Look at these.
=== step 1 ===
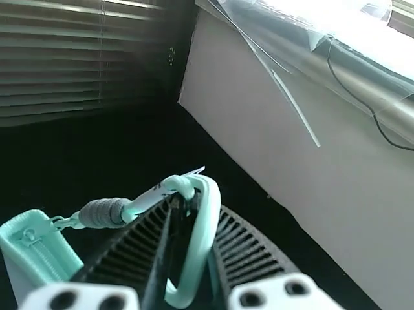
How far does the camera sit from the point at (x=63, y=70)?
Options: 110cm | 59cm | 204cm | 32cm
59cm
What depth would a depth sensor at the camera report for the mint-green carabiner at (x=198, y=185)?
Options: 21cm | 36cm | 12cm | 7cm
12cm
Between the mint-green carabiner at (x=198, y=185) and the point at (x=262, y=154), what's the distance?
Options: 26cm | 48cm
48cm
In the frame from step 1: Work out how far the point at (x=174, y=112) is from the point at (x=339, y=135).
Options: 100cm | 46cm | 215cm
46cm
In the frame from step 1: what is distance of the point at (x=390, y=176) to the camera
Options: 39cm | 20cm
39cm
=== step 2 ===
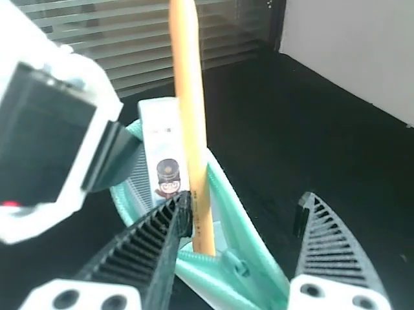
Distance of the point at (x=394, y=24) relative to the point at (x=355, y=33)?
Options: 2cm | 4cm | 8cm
8cm
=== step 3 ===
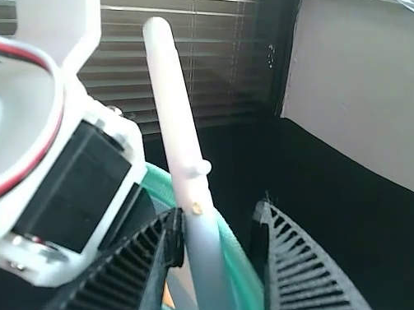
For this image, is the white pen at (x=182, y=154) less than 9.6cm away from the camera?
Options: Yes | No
No
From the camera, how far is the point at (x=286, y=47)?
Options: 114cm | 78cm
78cm
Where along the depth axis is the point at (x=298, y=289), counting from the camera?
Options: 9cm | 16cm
9cm
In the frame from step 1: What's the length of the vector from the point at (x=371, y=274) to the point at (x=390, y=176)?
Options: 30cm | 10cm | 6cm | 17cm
17cm
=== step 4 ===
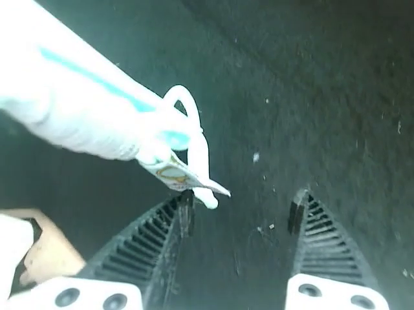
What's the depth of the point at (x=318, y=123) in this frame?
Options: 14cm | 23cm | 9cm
23cm
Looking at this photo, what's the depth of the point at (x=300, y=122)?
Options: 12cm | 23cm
23cm
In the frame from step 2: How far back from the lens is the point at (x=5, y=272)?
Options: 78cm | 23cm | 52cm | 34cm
34cm
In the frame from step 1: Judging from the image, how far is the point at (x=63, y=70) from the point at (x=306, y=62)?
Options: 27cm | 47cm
47cm
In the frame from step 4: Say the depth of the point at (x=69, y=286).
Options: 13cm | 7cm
7cm
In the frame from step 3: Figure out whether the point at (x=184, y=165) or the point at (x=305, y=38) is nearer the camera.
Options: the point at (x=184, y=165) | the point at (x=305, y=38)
the point at (x=184, y=165)
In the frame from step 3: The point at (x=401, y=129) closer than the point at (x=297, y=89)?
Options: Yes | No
Yes
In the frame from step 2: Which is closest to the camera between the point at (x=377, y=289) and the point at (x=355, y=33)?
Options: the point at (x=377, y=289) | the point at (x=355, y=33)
the point at (x=377, y=289)
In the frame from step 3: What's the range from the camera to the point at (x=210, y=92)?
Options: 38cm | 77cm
77cm
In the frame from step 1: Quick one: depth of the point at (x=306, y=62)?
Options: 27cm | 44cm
44cm
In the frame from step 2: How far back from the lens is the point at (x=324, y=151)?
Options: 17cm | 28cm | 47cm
47cm
